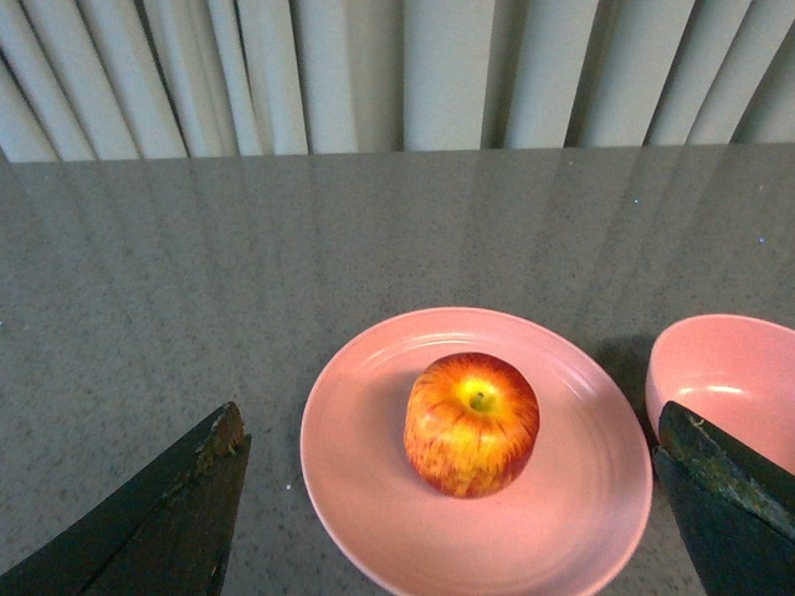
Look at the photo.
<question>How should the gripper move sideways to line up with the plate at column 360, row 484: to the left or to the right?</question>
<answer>left</answer>
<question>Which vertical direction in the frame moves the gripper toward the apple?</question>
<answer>down</answer>
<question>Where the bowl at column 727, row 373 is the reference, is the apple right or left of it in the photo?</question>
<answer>left</answer>
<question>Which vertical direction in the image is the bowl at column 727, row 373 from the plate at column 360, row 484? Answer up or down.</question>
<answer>up</answer>
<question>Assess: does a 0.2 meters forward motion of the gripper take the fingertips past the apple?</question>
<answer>Yes.</answer>
